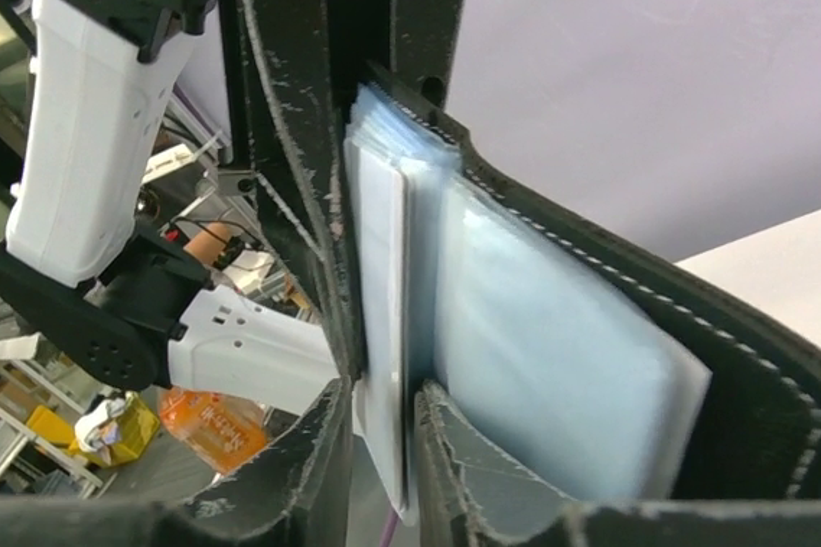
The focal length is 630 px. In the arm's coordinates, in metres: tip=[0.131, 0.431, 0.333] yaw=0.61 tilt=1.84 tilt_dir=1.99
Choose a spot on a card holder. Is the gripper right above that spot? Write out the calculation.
Card holder: pixel (784, 420)
Spot straight below the gripper: (381, 388)
Error right in the picture ≈ 0.065 m
Error up in the picture ≈ -0.062 m
Picture right, in the arm's axes = (cos(yaw), sin(yaw)) = (cos(0.61), sin(0.61)) = (0.820, 0.573)
Picture up, in the arm's axes = (-sin(yaw), cos(yaw)) = (-0.573, 0.820)
Move = error right × picture right + error up × picture up = 0.065 × (0.820, 0.573) + (-0.062) × (-0.573, 0.820) = (0.089, -0.014) m
Target = tip + move = (0.131, 0.431) + (0.089, -0.014) = (0.220, 0.417) m
Length of the move = √(0.089² + (-0.014)²) = 0.090 m
Lined up (within 0.02 m)? 0.090 ≥ 0.02, so no
